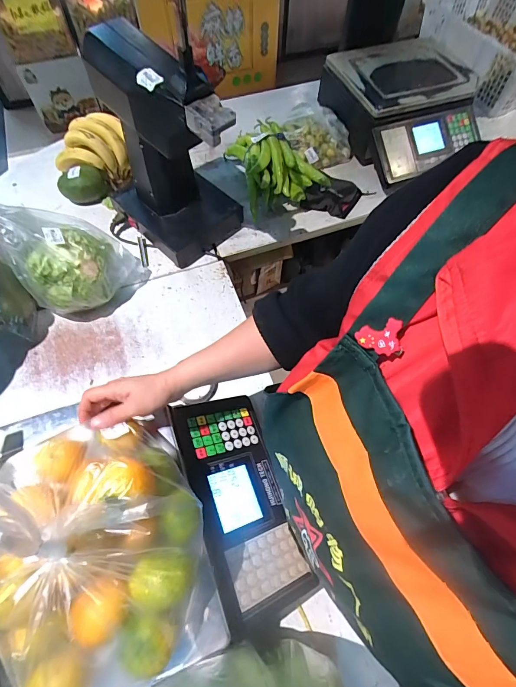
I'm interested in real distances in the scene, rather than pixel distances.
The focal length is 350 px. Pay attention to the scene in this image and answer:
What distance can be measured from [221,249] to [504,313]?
0.74 meters

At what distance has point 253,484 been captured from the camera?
553 millimetres

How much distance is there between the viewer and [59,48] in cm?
171.9

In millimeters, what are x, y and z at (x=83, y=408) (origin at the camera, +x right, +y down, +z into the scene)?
(-231, 86, 460)

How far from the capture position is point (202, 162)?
999 mm

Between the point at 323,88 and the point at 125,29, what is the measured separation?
50.0 centimetres

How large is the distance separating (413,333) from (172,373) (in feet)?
1.09

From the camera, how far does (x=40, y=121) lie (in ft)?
7.19

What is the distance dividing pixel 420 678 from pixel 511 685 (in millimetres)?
72

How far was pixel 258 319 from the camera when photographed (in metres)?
0.46

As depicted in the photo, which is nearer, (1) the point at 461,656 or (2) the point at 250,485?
(1) the point at 461,656

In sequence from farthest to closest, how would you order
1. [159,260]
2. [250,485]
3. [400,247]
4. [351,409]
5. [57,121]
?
[57,121] > [159,260] > [250,485] > [351,409] > [400,247]

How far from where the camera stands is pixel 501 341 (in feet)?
0.61

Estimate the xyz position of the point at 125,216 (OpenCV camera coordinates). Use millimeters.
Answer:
(-324, -310, 847)

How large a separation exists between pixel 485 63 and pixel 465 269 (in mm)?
1280

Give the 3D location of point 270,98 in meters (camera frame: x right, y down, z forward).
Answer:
(0.038, -0.751, 1.062)

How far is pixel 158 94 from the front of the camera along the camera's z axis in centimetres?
54.4

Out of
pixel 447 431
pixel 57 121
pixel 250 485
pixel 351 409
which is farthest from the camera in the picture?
pixel 57 121

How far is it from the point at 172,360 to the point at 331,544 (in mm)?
499

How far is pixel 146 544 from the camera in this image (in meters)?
0.36

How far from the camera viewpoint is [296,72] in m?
1.76

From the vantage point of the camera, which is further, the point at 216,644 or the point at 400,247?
the point at 216,644

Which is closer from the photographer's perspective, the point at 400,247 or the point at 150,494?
the point at 400,247
